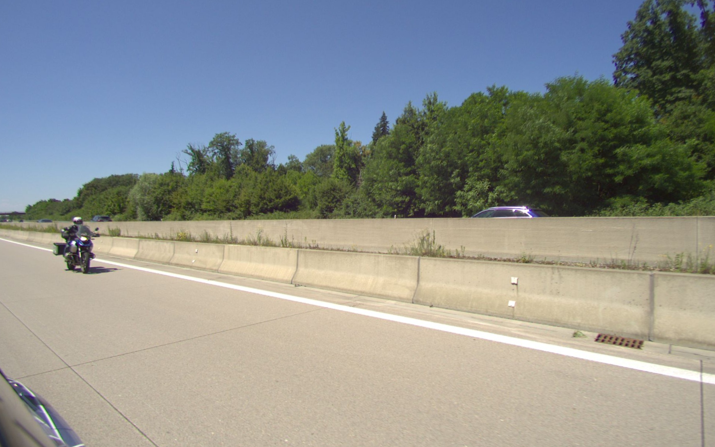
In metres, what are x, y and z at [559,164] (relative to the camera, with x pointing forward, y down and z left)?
(27.04, -3.99, -14.00)

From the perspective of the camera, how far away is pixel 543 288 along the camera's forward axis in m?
5.88

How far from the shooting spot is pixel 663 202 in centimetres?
2791

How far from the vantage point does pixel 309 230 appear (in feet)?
41.9

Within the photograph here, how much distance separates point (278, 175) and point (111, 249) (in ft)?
122

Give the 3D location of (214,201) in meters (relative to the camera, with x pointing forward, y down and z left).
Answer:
(59.37, -3.27, 21.85)

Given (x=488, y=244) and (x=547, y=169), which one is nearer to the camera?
(x=488, y=244)

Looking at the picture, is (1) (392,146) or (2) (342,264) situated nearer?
(2) (342,264)

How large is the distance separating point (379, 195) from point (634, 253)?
33.8 m

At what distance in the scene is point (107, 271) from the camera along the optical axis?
40.8 feet

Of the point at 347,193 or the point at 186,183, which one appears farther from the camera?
the point at 186,183

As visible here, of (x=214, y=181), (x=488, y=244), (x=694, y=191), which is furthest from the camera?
(x=214, y=181)

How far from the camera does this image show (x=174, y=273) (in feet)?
38.8

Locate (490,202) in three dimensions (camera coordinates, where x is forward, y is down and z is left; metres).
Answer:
(29.78, -1.55, -10.11)

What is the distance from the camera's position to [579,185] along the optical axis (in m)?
28.4

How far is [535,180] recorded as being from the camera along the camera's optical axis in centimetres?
2737

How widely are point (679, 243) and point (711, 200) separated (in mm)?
25287

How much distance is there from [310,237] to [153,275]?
479 cm

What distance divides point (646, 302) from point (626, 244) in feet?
7.89

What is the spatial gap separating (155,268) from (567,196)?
26.2m

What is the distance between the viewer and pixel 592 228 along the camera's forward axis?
294 inches

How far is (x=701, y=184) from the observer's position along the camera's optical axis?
87.9ft

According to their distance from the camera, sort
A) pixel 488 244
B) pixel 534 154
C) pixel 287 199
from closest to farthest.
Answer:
pixel 488 244 → pixel 534 154 → pixel 287 199
